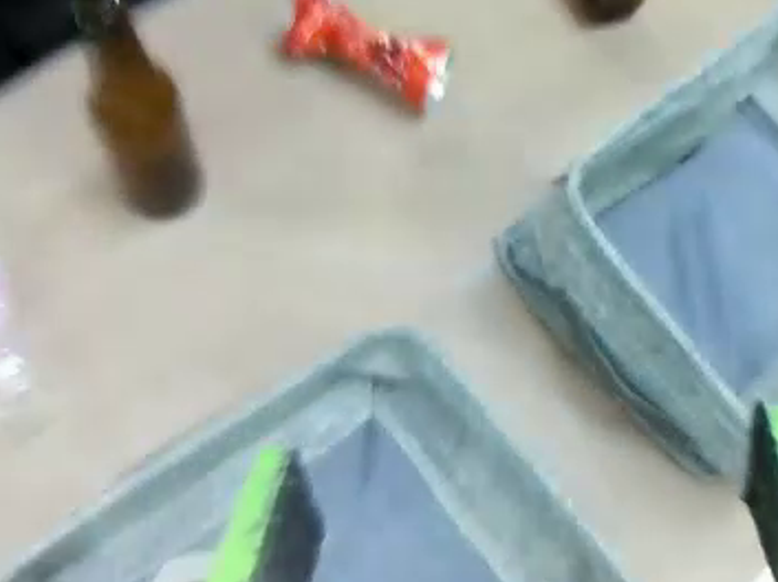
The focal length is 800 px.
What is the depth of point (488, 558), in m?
0.441
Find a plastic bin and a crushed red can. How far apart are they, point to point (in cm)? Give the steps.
Plastic bin: pixel (741, 248), depth ≈ 55.9 cm
Crushed red can: pixel (408, 65), depth ≈ 52.5 cm
Offset in the image plane ≈ 26.6 cm
Depth offset = 55.9 − 52.5 = 3.4 cm
Distance = √(offset in the image plane² + depth offset²) = √(26.6² + 3.4²) = 26.8 cm
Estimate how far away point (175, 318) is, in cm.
46.8
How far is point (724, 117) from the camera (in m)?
0.579
